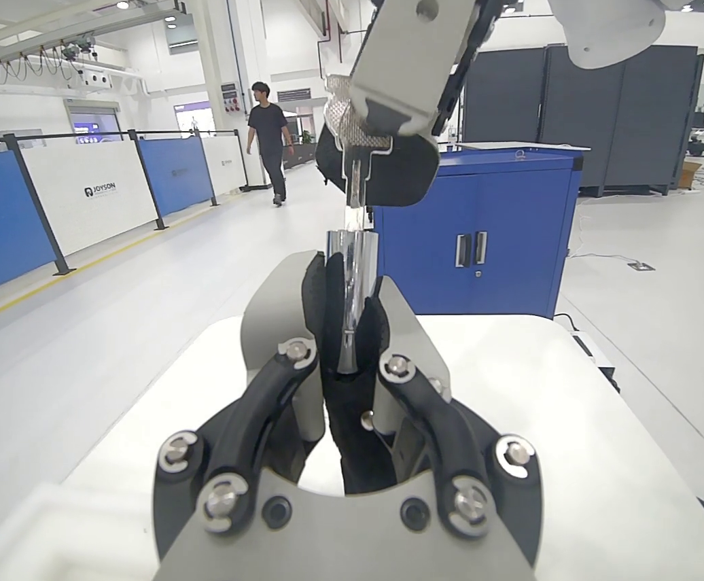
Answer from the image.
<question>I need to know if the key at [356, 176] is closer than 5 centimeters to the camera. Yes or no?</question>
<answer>No</answer>
